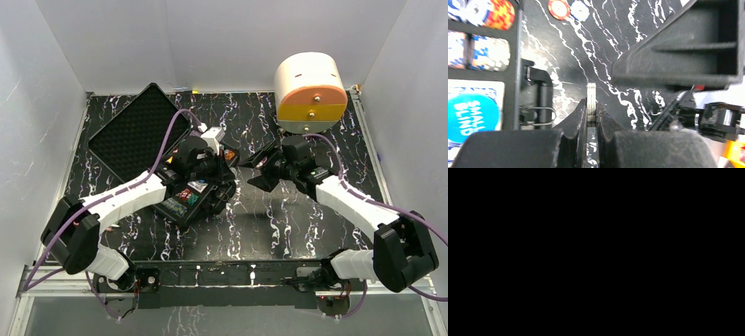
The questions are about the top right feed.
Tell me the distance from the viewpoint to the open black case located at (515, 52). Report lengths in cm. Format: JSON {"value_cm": 19.1}
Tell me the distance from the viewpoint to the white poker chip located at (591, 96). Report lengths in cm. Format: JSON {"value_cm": 12.6}
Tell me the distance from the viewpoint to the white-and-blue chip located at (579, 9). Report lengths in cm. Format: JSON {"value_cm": 29.6}
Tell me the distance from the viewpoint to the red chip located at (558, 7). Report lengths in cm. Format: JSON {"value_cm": 27.3}
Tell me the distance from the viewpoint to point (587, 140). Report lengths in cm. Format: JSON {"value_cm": 30.2}
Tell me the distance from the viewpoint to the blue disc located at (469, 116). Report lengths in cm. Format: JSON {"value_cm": 14.8}
